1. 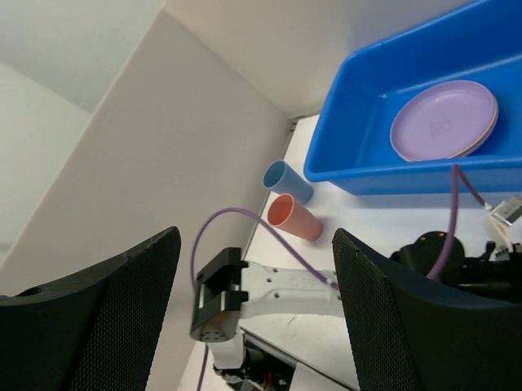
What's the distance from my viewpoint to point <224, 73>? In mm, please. Roughly 1038mm.
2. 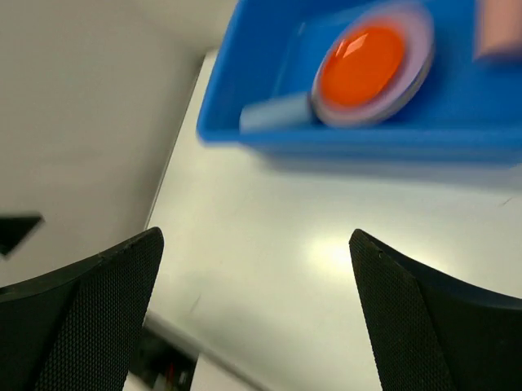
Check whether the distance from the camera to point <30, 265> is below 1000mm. Yep.
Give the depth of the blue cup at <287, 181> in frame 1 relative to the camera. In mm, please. The depth is 826mm.
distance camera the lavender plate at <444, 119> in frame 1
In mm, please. Depth: 666mm.
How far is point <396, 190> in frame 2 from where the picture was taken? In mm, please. Somewhere near 463mm.
